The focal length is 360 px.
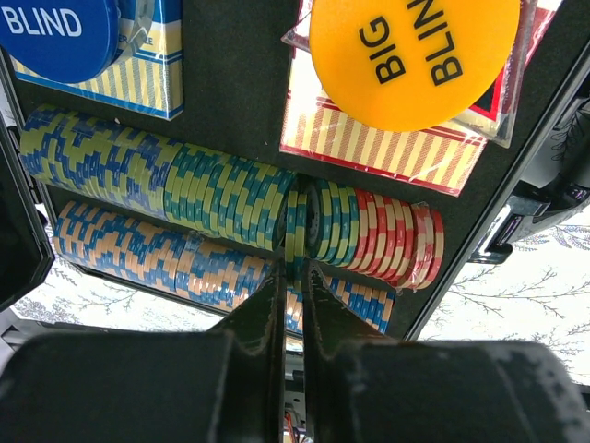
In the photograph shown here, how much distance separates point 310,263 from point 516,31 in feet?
0.311

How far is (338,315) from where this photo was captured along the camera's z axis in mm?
88

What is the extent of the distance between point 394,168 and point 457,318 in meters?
0.164

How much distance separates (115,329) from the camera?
0.357 metres

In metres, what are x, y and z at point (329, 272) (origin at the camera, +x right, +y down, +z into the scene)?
(0.014, 0.024, 0.172)

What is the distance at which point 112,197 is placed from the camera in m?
0.153

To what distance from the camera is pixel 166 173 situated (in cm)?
14.2

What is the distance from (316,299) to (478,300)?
0.172 metres

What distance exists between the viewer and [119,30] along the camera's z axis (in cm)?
11.0

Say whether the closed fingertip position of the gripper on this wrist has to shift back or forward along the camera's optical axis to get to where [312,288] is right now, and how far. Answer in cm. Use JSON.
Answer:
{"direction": "back", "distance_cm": 3.9}

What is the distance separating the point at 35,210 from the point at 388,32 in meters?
0.195

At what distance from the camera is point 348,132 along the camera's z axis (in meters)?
0.119

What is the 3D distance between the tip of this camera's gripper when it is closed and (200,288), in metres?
0.055

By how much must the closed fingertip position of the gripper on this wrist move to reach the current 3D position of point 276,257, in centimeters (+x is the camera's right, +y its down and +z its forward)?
(-1.0, -0.3, 2.4)

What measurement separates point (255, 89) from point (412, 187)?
0.067 m

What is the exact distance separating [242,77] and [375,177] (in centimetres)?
5.9

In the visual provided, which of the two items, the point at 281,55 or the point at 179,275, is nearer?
the point at 281,55

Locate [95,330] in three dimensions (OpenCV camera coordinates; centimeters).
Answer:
(-21.2, 11.2, 37.0)

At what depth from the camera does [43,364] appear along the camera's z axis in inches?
1.26

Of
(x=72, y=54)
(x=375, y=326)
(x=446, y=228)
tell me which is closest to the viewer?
(x=72, y=54)

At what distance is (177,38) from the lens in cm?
12.0

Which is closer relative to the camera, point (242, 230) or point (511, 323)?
point (242, 230)

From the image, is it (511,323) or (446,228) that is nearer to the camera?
(446,228)

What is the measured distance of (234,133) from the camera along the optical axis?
0.139 metres

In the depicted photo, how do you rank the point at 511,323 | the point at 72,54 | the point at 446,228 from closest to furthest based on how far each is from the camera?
the point at 72,54 → the point at 446,228 → the point at 511,323

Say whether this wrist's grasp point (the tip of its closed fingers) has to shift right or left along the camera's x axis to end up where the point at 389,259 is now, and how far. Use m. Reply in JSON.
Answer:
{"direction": "right", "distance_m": 0.036}

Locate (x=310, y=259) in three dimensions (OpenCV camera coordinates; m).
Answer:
(0.004, 0.015, 0.144)
